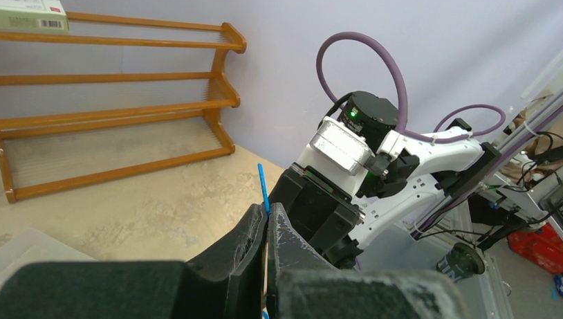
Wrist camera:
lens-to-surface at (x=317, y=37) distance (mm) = 717
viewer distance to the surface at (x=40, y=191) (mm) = 576
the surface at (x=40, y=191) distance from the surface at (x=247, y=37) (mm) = 570
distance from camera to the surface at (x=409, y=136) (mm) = 424
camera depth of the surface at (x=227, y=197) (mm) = 755
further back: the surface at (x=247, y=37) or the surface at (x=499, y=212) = surface at (x=499, y=212)
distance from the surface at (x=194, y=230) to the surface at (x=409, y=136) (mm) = 479
